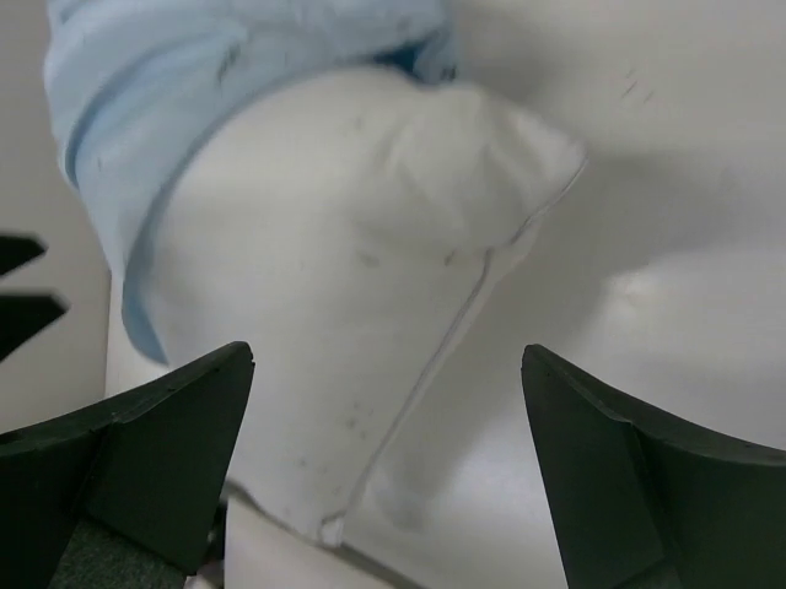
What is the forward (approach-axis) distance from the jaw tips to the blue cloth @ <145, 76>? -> Along where the gripper points, the separation between its tips and the blue cloth @ <145, 76> is 22.6 cm.
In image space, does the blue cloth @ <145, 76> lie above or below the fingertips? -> In the photo, the blue cloth @ <145, 76> is above the fingertips.
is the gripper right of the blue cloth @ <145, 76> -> Yes.
